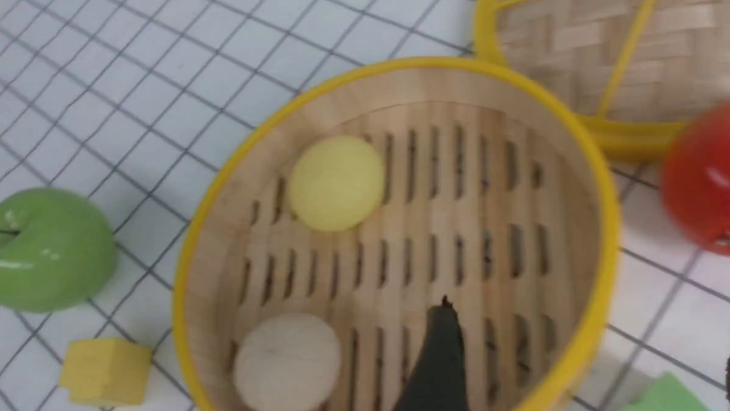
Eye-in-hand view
The picture puts pixel 677,238 at a depth of 0.293 m.
Pixel 695,13 lies at roughly 0.320 m from the camera.
Of pixel 564,375 and pixel 114,145, the one in front from the camera's view is pixel 564,375.
Along the camera's viewing axis, pixel 94,359 is 0.349 m out.
The nearer to the camera, of pixel 384,196 and pixel 257,407, is pixel 257,407.
